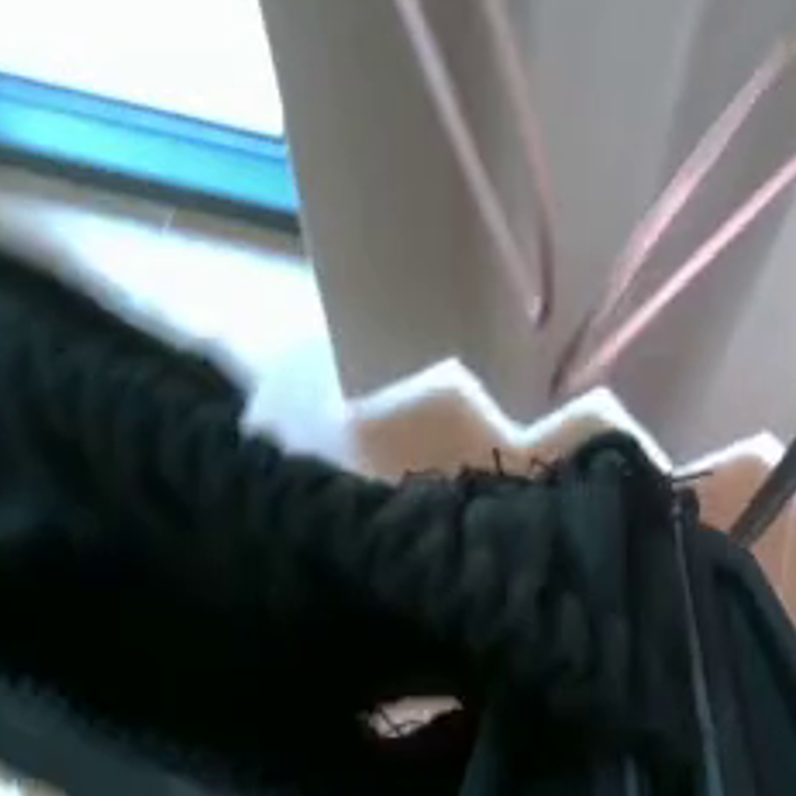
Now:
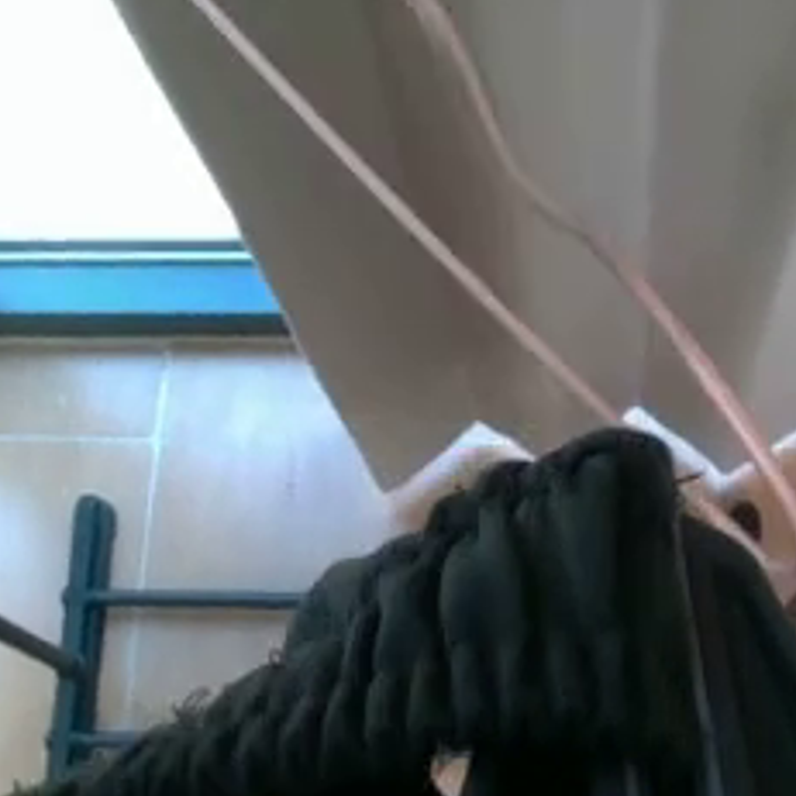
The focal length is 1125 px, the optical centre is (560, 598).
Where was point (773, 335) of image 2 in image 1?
[748, 314]
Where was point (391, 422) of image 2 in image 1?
[373, 338]
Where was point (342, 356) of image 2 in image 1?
[341, 242]
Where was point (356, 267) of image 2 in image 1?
[374, 151]
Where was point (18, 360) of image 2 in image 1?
[19, 197]
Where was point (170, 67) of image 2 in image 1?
out of view
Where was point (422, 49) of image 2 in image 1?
out of view
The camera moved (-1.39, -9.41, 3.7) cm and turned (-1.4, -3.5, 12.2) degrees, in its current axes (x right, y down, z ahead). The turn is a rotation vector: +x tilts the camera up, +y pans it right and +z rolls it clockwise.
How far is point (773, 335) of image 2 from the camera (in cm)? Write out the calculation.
In image 1: (748, 314)
Lens distortion: small
With the camera's turn undone = (748, 314) rotated by (1.4, 3.5, -12.2) degrees = (752, 240)
Parallax in y = 240 - 335 = -95 px
Pixels from centre = 240 - 598 = -358 px
Depth = (focal length * move down - pixels from centre * move ahead) / parallax = (1125 * (-9.41) - (-358) * 3.7) / (-95) = (-10586.25 - (-1324.6)) / (-95) = -9261.65 / (-95) = 97.5 cm
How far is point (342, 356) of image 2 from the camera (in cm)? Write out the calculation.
In image 1: (341, 242)
Lens distortion: small
With the camera's turn undone = (341, 242) rotated by (1.4, 3.5, -12.2) degrees = (337, 263)
Parallax in y = 263 - 356 = -93 px
Pixels from centre = 263 - 598 = -335 px
Depth = (focal length * move down - pixels from centre * move ahead) / parallax = (1125 * (-9.41) - (-335) * 3.7) / (-93) = (-10586.25 - (-1239.5)) / (-93) = -9346.75 / (-93) = 100.5 cm
